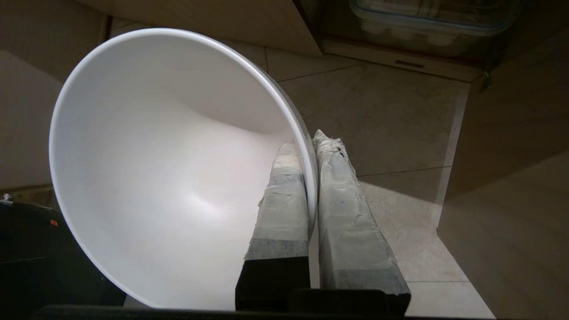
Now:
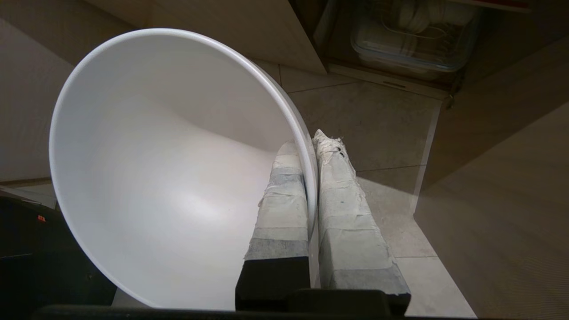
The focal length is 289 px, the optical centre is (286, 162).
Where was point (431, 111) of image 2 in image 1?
[455, 97]
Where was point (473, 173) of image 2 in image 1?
[547, 178]
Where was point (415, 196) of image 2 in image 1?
[438, 205]
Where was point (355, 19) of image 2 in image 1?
out of view
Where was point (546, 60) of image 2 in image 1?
out of view
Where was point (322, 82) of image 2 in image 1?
[318, 67]
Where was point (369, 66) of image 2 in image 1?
[375, 42]
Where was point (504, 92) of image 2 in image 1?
out of view
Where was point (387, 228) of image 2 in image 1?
[402, 246]
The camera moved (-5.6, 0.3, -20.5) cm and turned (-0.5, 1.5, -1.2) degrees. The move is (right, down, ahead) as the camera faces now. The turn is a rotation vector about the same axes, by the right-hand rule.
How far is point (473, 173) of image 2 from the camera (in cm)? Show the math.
Same point in image 1: (547, 178)
Lens distortion: small
Without the rotation = (547, 178) rotated by (0.5, -1.5, 1.2) degrees = (533, 180)
Disparity in x = 533 - 473 = 60 px
Pixels from centre = 533 - 286 = 247 px
Depth = (focal length * move right - pixels from centre * move ahead) / disparity = (289 * (-5.6) - 247 * (-20.5)) / 60 = (-1618.4 - (-5063.5)) / 60 = 3445.1 / 60 = 57.4 cm
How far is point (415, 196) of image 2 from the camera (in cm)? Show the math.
Same point in image 1: (438, 205)
Lens distortion: small
Without the rotation = (438, 205) rotated by (0.5, -1.5, 1.2) degrees = (427, 205)
Disparity in x = 427 - 415 = 12 px
Pixels from centre = 427 - 286 = 141 px
Depth = (focal length * move right - pixels from centre * move ahead) / disparity = (289 * (-5.6) - 141 * (-20.5)) / 12 = (-1618.4 - (-2890.5)) / 12 = 1272.1 / 12 = 106.0 cm
